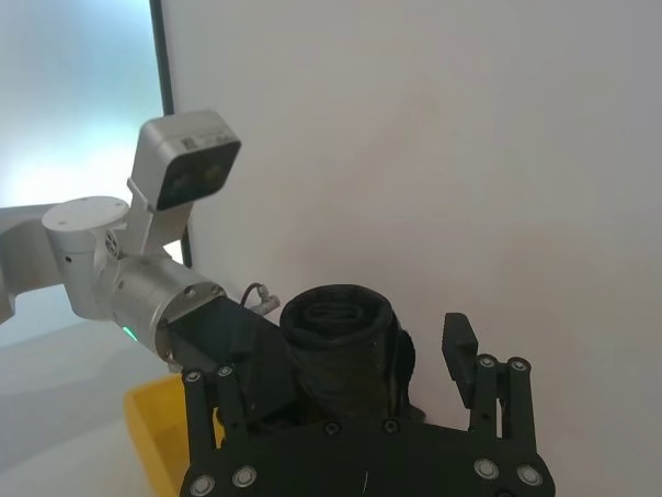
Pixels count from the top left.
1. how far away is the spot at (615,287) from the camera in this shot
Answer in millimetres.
271 mm.
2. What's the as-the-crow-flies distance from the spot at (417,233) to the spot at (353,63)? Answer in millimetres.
179 mm.
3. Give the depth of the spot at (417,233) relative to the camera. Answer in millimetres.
404 mm.
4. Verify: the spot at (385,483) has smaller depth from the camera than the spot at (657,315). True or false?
True.
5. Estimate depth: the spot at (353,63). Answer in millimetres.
423 mm.
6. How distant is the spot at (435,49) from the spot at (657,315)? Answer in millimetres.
248 mm.
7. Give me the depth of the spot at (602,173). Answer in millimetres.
266 mm.
